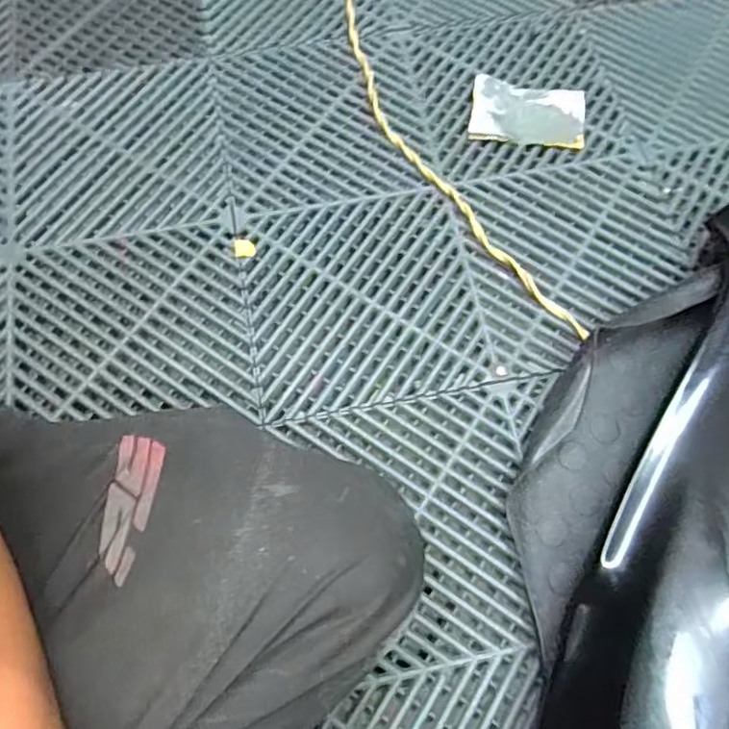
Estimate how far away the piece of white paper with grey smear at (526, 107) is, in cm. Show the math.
Endpoints: (471, 105), (585, 121)
Physical size ≈ 11.4 cm
Size in the image = √((585 − 471)² + (121 − 105)²) = 115 px
Focal length ≈ 610 px
Distance = focal length × physical size / size in the image = 610 × 11.4 / 115 = 60.5 cm
